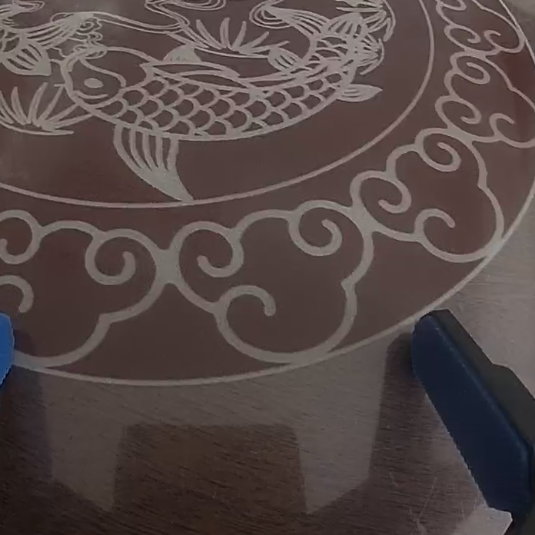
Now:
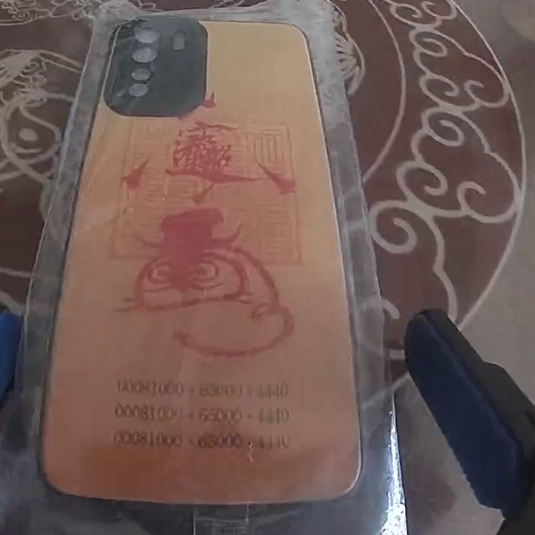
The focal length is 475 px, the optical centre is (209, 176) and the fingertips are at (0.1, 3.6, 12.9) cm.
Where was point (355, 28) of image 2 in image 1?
out of view
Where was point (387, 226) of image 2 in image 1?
[432, 149]
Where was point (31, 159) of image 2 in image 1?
[99, 103]
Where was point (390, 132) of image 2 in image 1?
[425, 71]
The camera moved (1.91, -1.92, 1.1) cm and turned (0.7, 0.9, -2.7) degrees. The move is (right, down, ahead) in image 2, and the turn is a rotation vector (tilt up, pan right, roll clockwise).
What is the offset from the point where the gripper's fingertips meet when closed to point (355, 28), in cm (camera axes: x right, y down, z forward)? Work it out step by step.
Same point in image 1: out of view, so can't triangulate
Estimated depth ≈ 19.5 cm
Right of the camera ≈ 6.4 cm
Down from the camera ≈ -6.5 cm
From the fingertips = (right, down, depth) - fingertips = (6.4, -6.5, 19.5) - (0.1, 3.6, 12.9) = (6.3, -10.1, 6.6) cm
If I closed now, would that point be between the fingertips? no
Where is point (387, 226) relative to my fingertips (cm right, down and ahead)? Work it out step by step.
Same point in image 1: (432, 149)
Lens distortion: large, but it has little effect on this depth
Without the rotation = (432, 149) rotated by (-0.7, -0.9, 2.7) degrees = (424, 165)
Disparity in y = 165 - 226 = -61 px
Pixels from centre = 165 - 176 = -11 px
Depth = (focal length × move down - pixels from centre × move ahead) / disparity = (475 × (-1.92) - (-11) × 1.1) / (-61) = (-912 - (-12.1)) / (-61) = -899.9 / (-61) = 14.8 cm
Right of the camera ≈ 5.9 cm
Down from the camera ≈ 1.6 cm
From the fingertips = (right, down, depth) - fingertips = (5.9, 1.6, 14.8) - (0.1, 3.6, 12.9) = (5.8, -2.0, 1.9) cm
If I closed now, would that point be between the fingertips? no
